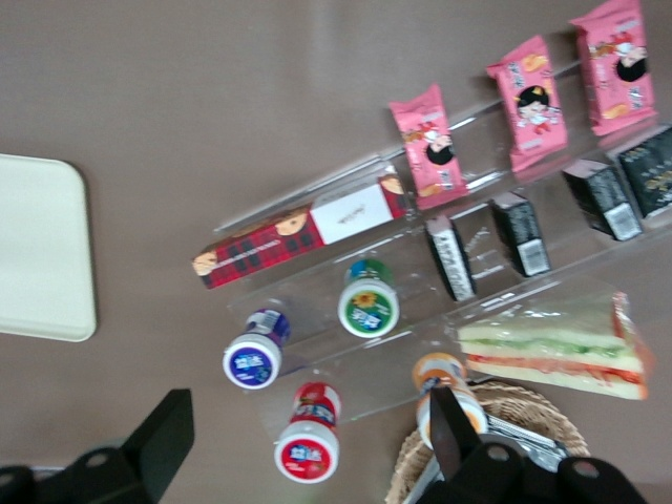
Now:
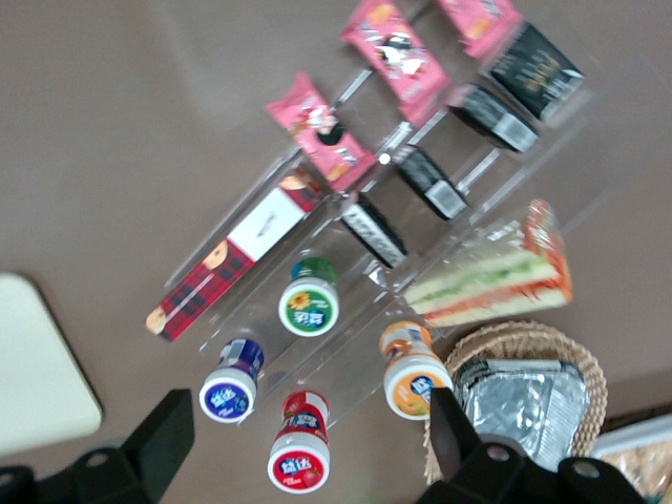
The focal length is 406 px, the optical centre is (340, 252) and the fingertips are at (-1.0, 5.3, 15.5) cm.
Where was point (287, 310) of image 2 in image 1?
[348, 303]
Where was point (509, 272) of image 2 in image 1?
[590, 350]
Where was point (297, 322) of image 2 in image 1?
[352, 319]
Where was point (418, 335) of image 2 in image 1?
[459, 372]
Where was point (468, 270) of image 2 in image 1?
[543, 333]
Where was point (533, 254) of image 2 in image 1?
[624, 343]
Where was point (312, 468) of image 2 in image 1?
[320, 462]
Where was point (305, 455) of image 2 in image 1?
[318, 447]
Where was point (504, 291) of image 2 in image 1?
[571, 365]
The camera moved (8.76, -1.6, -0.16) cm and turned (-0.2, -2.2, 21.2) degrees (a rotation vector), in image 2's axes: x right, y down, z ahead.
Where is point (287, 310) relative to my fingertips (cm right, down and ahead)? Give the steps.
In image 1: (348, 303)
Lens distortion: small
Without the rotation = (348, 303) rotated by (0.2, 2.2, -21.2) degrees = (381, 292)
Shift in x = 381 − 287 = 94 px
Pixels from centre = 381 − 340 = 41 px
Depth = (focal length × move right − pixels from centre × move ahead) ÷ shift = (406 × 8.76 − 41 × (-0.16)) ÷ 94 = (3556.56 − (-6.56)) ÷ 94 = 3563.12 ÷ 94 = 37.9 cm
Right of the camera = (x − centre x) × depth ÷ focal length = (287 − 340) × 37.9 ÷ 406 = -4.9 cm
Down from the camera = (y − centre y) × depth ÷ focal length = (310 − 252) × 37.9 ÷ 406 = 5.4 cm
From the fingertips = (right, down, depth) − fingertips = (-4.9, 5.4, 37.9) − (-1.0, 5.3, 15.5) = (-3.9, 0.1, 22.4) cm
Between the fingers? no
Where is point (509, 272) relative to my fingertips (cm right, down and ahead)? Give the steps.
In image 1: (590, 350)
Lens distortion: small
Without the rotation = (590, 350) rotated by (0.2, 2.2, -21.2) degrees = (631, 249)
Shift in x = 631 − 509 = 122 px
Pixels from centre = 631 − 340 = 291 px
Depth = (focal length × move right − pixels from centre × move ahead) ÷ shift = (406 × 8.76 − 291 × (-0.16)) ÷ 122 = (3556.56 − (-46.56)) ÷ 122 = 3603.12 ÷ 122 = 29.5 cm
Right of the camera = (x − centre x) × depth ÷ focal length = (509 − 340) × 29.5 ÷ 406 = 12.3 cm
Down from the camera = (y − centre y) × depth ÷ focal length = (272 − 252) × 29.5 ÷ 406 = 1.5 cm
From the fingertips = (right, down, depth) − fingertips = (12.3, 1.5, 29.5) − (-1.0, 5.3, 15.5) = (13.3, -3.8, 14.0) cm
Between the fingers? no
